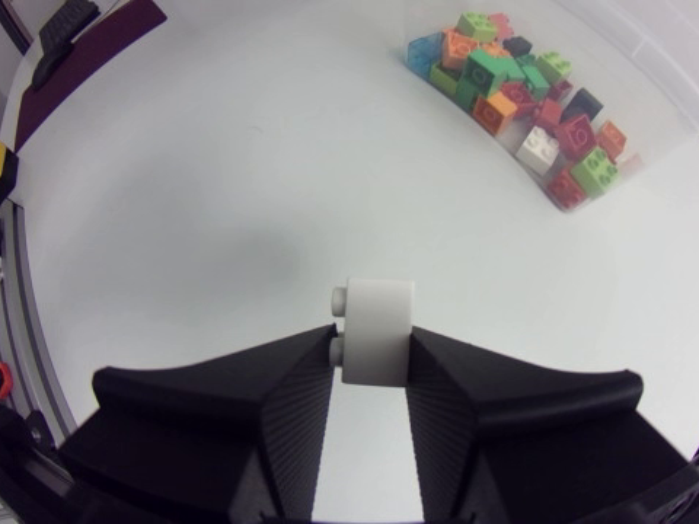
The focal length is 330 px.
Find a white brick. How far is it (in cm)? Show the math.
Location: (374, 334)
Endpoints: (369, 385), (373, 280)
Apparent size = √((373 − 369)² + (385 − 280)²) = 105 px
Physical size ≈ 3.0 cm
Distance = focal length × physical size / apparent size = 330 × 3.0 / 105 = 9.4 cm
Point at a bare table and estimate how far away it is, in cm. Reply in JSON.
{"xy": [211, 189], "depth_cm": 25.5}
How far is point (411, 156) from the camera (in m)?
0.270
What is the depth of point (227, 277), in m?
0.231
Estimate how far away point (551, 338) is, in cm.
22.2
